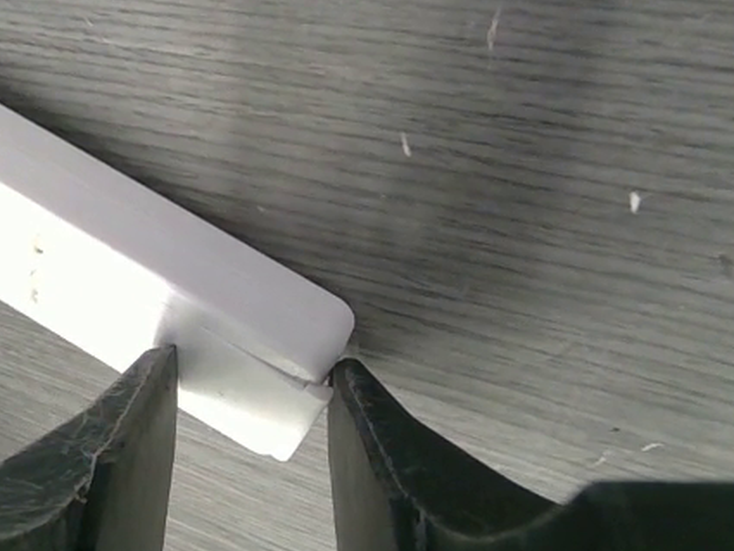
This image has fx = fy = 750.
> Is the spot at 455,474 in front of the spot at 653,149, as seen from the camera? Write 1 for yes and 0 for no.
1
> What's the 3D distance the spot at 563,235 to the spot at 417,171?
about 0.025 m
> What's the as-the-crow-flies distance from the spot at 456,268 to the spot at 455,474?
about 0.050 m
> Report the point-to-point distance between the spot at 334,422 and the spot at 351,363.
about 0.011 m
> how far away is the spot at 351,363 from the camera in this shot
about 0.134 m
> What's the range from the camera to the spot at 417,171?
about 0.122 m
